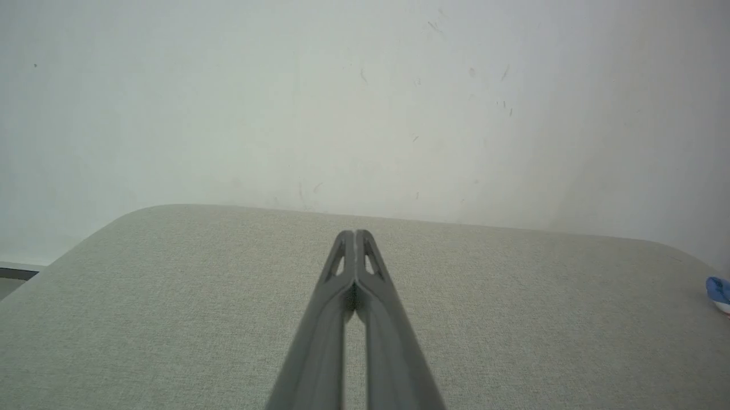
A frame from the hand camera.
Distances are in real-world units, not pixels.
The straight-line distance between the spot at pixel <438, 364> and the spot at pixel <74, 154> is 84.5 cm.
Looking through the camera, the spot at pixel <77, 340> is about 23.9 cm away.
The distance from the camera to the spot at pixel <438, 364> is 24.5 cm.
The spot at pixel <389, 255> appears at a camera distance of 38.6 cm.
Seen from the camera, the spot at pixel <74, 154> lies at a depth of 61.2 cm.
